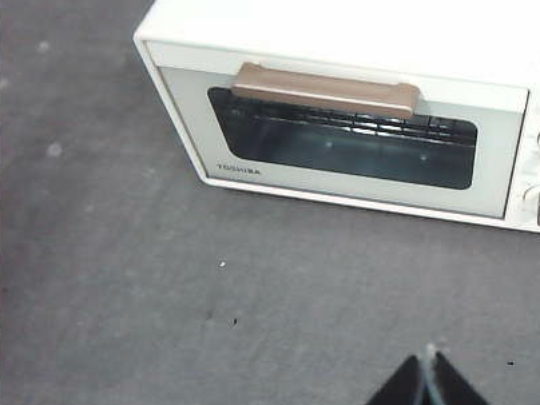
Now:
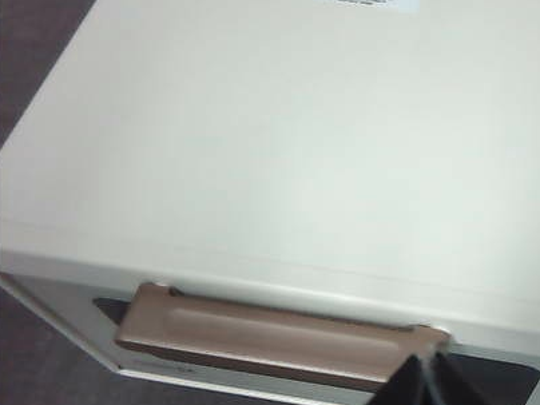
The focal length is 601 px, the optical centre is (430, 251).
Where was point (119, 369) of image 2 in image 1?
[206, 178]
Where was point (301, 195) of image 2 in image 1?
[332, 16]
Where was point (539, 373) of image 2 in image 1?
[475, 129]
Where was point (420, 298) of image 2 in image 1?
[401, 62]
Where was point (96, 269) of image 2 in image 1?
[218, 53]
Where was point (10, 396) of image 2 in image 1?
[127, 205]
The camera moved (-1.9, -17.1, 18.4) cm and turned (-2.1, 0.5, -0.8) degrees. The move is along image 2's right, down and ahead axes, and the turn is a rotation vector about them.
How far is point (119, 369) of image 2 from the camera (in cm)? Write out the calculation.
Same point in image 1: (206, 178)
Lens distortion: small
Corrected for the turn = (206, 178) rotated by (2.1, -0.5, 0.8) degrees = (200, 152)
Parallax in y = 152 - 369 = -217 px
Pixels from centre = 152 - 251 = -99 px
Depth = (focal length * move down - pixels from centre * move ahead) / parallax = (601 * (-17.1) - (-99) * 18.4) / (-217) = (-10277.1 - (-1821.6)) / (-217) = -8455.5 / (-217) = 39.0 cm
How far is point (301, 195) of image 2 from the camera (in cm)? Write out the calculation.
Same point in image 1: (332, 16)
Lens distortion: small
Corrected for the turn = (332, 16) rotated by (2.1, -0.5, 0.8) degrees = (329, -12)
Parallax in y = -12 - 195 = -207 px
Pixels from centre = -12 - 251 = -263 px
Depth = (focal length * move down - pixels from centre * move ahead) / parallax = (601 * (-17.1) - (-263) * 18.4) / (-207) = (-10277.1 - (-4839.2)) / (-207) = -5437.9 / (-207) = 26.3 cm
